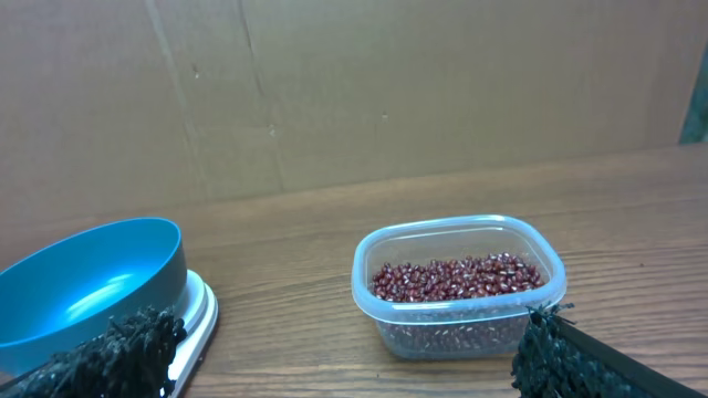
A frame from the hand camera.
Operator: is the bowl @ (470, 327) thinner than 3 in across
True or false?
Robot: False
